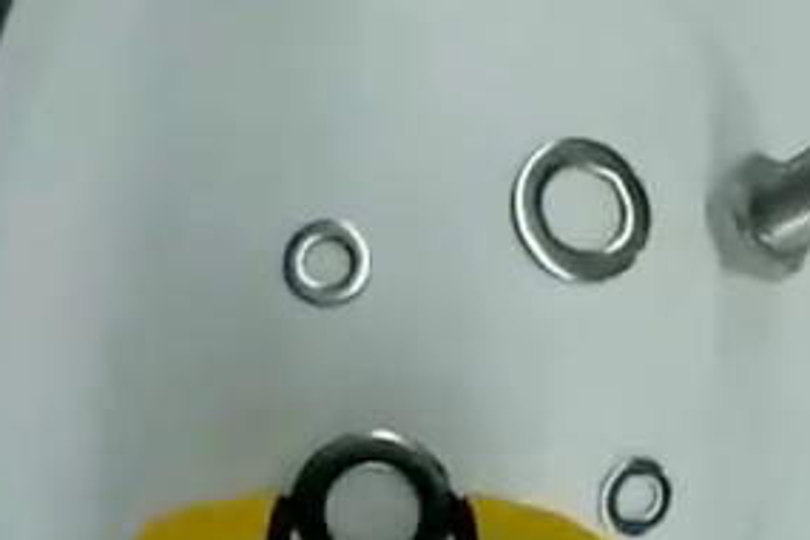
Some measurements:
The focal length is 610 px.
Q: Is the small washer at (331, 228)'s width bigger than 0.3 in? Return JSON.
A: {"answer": true}
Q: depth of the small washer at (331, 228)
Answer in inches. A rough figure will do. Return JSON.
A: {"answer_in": 5}
